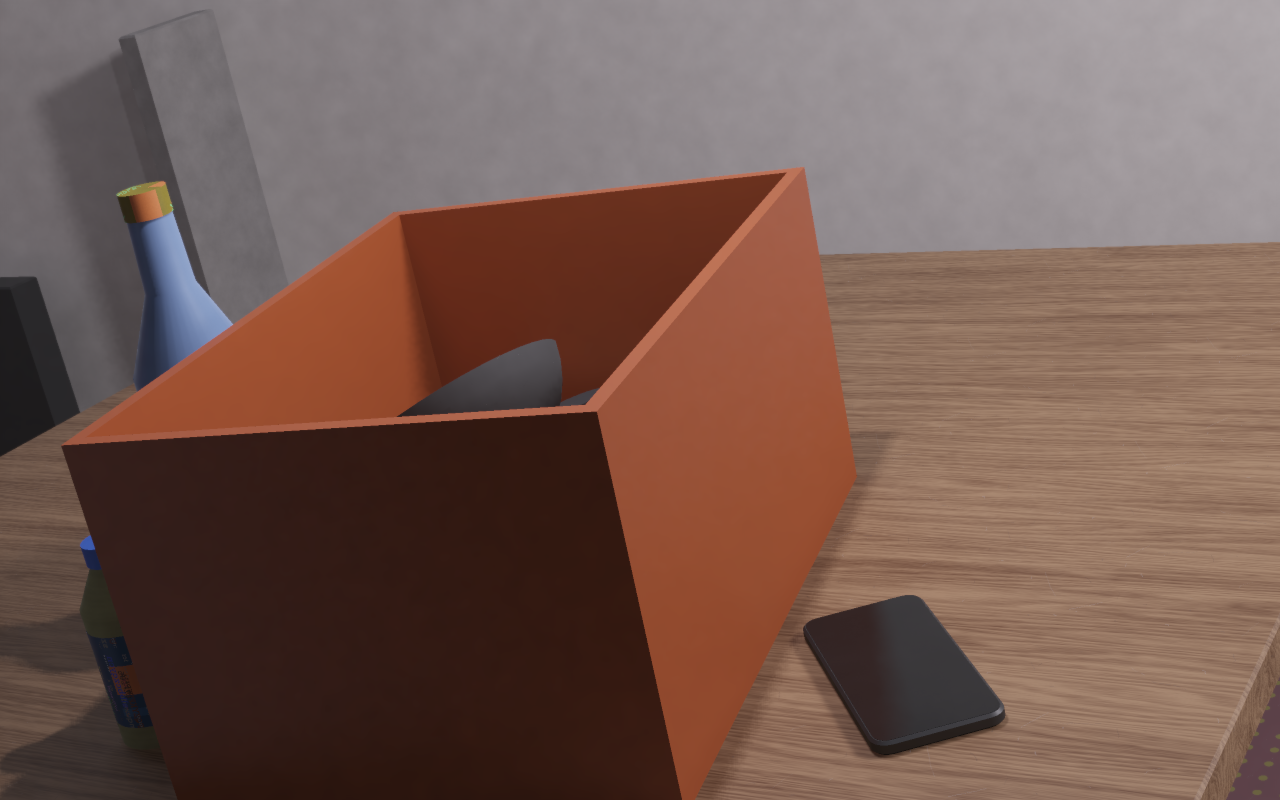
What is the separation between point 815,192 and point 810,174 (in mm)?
35

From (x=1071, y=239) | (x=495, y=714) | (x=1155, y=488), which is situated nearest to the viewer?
(x=495, y=714)

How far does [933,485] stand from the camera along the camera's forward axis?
123.6 cm

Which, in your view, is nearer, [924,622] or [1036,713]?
[1036,713]

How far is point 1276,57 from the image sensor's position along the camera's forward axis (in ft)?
10.177

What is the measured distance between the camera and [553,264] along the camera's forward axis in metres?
1.274

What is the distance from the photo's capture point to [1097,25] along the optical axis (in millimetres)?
3160

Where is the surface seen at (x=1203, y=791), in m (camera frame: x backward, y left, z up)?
(-0.866, -0.262, -0.182)

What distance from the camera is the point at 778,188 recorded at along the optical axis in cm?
116.1

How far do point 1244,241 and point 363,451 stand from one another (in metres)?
2.631

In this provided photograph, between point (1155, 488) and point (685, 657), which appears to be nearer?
point (685, 657)

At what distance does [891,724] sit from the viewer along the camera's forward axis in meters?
0.954

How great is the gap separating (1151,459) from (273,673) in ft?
1.908

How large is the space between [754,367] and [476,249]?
29.1 centimetres

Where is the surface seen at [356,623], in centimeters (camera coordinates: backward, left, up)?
(-94.5, 14.4, -11.3)

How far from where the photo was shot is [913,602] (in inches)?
42.21

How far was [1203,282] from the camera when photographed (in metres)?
1.497

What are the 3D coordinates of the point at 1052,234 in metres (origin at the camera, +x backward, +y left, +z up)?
(-3.320, -0.735, 0.295)

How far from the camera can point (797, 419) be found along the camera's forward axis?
3.773 ft

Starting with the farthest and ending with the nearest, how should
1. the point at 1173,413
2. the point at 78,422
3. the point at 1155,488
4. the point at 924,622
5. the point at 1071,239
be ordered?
the point at 1071,239 > the point at 78,422 > the point at 1173,413 > the point at 1155,488 > the point at 924,622

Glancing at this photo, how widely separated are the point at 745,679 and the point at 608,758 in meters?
0.125

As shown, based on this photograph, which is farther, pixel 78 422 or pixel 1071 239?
pixel 1071 239

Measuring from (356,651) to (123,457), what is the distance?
0.507ft
